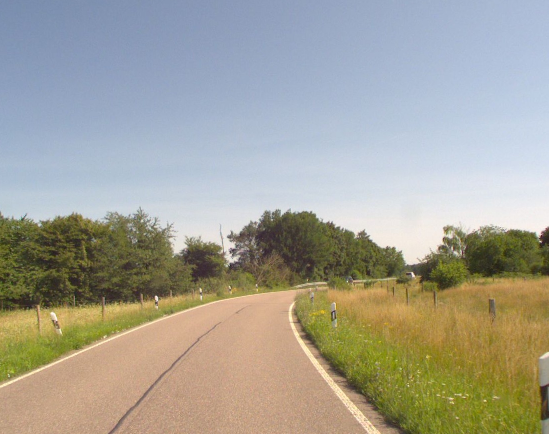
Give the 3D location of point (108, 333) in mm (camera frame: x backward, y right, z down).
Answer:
(-14172, -5173, 3509)

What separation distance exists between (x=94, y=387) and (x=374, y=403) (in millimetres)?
4043

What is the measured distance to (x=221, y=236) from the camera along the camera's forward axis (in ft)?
198

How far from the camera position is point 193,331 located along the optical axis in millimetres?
14743

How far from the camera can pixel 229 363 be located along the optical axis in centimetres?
893

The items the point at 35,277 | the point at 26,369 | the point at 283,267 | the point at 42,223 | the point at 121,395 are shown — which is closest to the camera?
the point at 121,395

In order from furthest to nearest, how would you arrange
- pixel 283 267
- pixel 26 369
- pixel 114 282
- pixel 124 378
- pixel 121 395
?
pixel 283 267
pixel 114 282
pixel 26 369
pixel 124 378
pixel 121 395

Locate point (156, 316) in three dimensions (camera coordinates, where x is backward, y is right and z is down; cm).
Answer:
(-2034, -521, 426)

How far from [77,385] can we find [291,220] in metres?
72.3

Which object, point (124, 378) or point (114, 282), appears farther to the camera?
point (114, 282)

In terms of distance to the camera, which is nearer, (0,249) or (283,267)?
(0,249)

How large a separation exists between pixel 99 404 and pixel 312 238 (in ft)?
234

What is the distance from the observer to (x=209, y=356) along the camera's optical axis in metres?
9.85

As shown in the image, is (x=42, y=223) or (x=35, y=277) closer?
(x=35, y=277)

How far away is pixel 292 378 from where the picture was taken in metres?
7.58

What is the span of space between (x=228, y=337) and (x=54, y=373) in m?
5.63

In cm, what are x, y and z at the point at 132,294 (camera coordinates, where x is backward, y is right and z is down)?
(-4922, -1517, 800)

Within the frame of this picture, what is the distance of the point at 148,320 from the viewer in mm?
18980

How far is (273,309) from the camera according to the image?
25.8m

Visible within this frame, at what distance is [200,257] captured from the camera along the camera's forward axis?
60679 mm

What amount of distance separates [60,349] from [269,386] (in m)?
6.35

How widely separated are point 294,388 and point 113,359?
462cm

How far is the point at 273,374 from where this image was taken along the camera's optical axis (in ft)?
26.0
